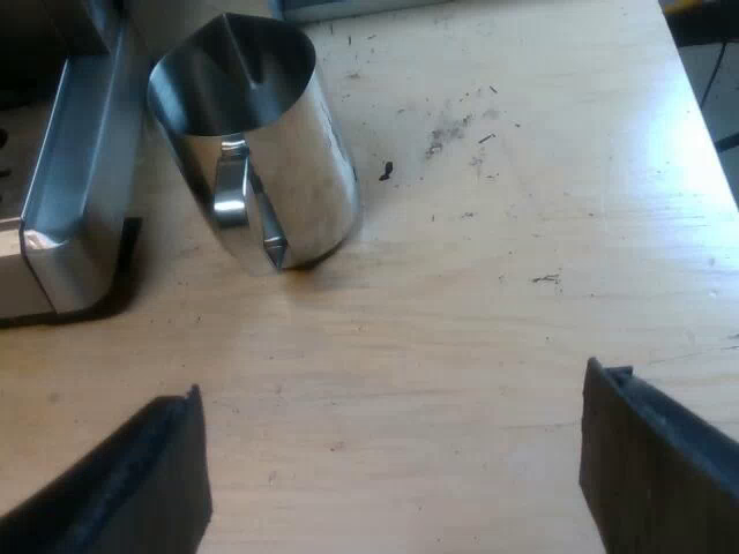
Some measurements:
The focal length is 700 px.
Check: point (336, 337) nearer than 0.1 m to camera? no
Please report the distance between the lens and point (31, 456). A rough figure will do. I'd say 0.31 m.
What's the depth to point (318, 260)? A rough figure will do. Its depth is about 0.35 m.
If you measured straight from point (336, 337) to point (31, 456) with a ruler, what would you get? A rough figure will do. approx 0.14 m
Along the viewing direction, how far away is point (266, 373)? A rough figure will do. The depth is 0.32 m.
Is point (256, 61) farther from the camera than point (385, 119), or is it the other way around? Point (385, 119).
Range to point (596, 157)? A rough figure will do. About 0.36 m.
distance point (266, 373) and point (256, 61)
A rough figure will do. I'd say 0.14 m.
